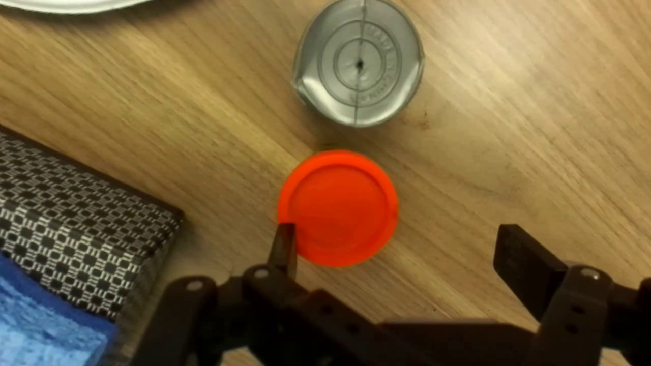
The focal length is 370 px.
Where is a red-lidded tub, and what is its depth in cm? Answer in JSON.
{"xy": [340, 206], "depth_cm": 15.7}
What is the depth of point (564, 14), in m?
0.188
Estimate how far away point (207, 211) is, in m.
0.213
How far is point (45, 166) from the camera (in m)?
0.176
